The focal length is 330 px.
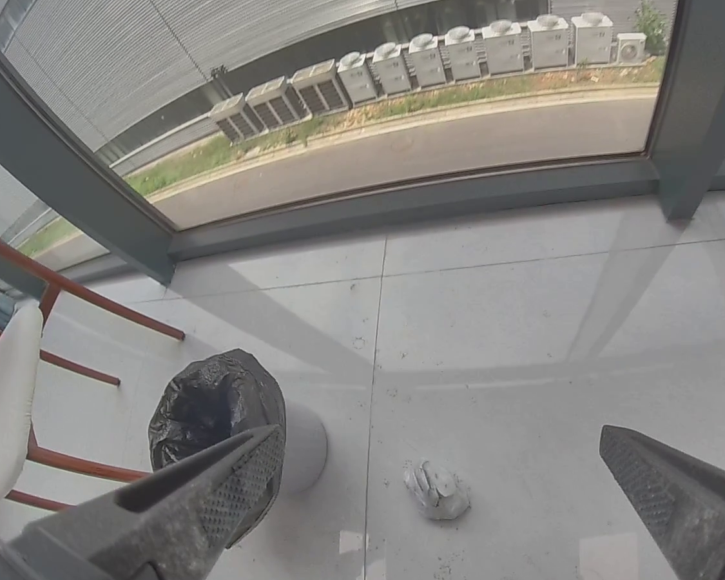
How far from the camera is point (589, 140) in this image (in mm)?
543

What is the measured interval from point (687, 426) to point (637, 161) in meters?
0.55

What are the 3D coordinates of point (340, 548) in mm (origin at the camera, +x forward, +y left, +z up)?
(527, 60, -461)

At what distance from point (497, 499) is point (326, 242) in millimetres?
673

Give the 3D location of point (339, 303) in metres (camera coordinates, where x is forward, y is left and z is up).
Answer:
(0.757, 0.052, -0.029)

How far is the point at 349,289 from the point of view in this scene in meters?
0.76

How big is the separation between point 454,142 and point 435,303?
0.33 meters

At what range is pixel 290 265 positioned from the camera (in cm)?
87.3

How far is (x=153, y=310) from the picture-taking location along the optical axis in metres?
1.06

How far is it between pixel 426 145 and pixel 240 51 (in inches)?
15.72

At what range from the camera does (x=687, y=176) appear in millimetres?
402

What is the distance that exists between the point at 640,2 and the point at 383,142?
536 mm

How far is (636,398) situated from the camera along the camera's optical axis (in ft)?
1.38

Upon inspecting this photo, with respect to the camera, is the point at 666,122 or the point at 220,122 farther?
the point at 220,122

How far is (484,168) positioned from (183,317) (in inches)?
36.27

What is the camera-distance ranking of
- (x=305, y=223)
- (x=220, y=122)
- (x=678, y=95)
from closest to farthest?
(x=678, y=95), (x=220, y=122), (x=305, y=223)

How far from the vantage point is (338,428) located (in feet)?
2.07

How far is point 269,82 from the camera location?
561 mm

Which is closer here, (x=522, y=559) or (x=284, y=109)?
(x=522, y=559)

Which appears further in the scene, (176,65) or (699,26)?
(176,65)

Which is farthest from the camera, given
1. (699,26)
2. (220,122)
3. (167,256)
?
(167,256)

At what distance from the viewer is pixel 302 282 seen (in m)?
0.83

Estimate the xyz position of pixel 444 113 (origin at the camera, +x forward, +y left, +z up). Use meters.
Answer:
(0.565, -0.142, 0.331)
